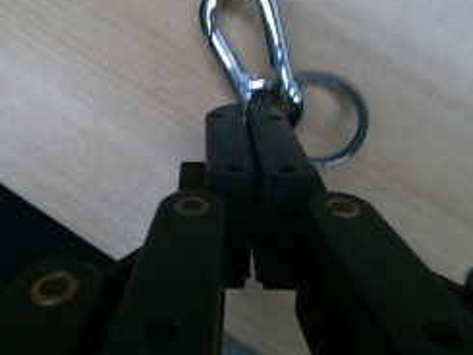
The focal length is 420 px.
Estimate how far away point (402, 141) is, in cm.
12.2
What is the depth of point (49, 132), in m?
0.14
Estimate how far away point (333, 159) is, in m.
0.12
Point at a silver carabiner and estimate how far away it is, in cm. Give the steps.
Pixel: (255, 89)
Endpoints: (219, 59), (284, 42)
Span in pixels = sqrt((284 - 219)**2 + (59 - 42)**2) = 67 px
Actual span ~ 2.0 cm
Distance from the camera = focal length * actual span / span in pixels = 420 * 2.0 / 67 = 12.5 cm
